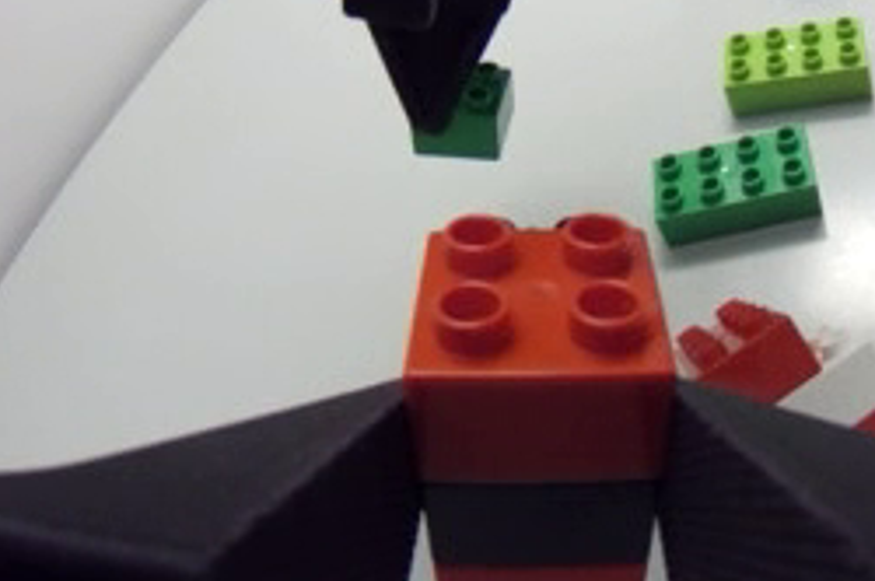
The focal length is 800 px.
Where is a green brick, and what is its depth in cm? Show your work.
Pixel: (736, 187)
Opposite edges: (656, 202), (813, 168)
Size in the image = √((813 − 656)² + (202 − 168)²) = 161 px
Real size ≈ 6.2 cm
Distance = focal length × real size ÷ size in the image = 800 × 6.2 ÷ 161 = 30.8 cm
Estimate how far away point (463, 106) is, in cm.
26.6
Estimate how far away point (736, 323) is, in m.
0.223
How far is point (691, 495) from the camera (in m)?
0.082
